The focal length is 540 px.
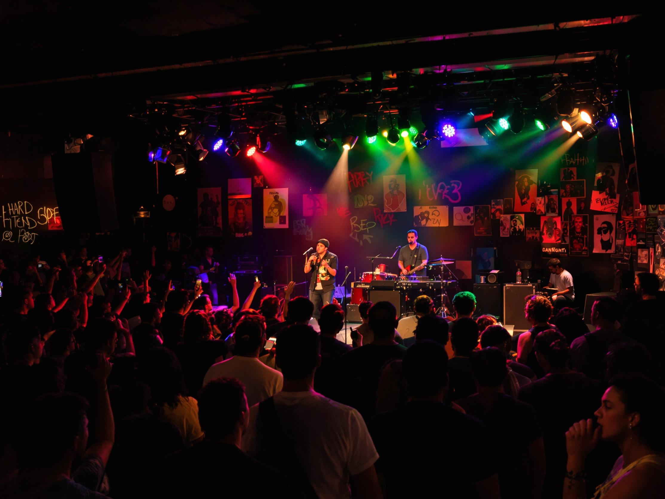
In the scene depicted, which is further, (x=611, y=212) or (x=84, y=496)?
(x=611, y=212)

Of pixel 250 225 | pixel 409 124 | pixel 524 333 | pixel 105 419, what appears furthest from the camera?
pixel 250 225

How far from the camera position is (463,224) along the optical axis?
11798mm

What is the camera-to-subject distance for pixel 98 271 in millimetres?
6115

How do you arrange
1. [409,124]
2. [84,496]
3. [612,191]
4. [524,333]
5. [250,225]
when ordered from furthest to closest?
[250,225] > [612,191] > [409,124] > [524,333] > [84,496]

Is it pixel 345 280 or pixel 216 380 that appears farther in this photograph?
pixel 345 280

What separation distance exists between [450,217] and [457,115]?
146 inches

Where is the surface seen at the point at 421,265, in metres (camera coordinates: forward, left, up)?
(10.72, -1.77, -0.32)

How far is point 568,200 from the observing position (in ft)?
35.9

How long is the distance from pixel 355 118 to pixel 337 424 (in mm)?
7924

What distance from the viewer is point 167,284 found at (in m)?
9.77

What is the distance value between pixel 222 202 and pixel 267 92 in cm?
575

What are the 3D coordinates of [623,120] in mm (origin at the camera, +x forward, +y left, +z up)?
(4122, -2244, 992)

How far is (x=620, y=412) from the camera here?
2000 mm

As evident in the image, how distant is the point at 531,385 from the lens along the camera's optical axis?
295 centimetres

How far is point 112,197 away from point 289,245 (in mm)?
7573

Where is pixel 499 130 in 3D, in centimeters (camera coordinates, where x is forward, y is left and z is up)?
(858, -266, 190)

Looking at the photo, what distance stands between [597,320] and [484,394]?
218cm

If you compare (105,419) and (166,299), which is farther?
(166,299)

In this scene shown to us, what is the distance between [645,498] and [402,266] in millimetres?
9276

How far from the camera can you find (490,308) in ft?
35.2

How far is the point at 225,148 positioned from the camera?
13.0m

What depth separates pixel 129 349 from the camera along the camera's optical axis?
4279mm
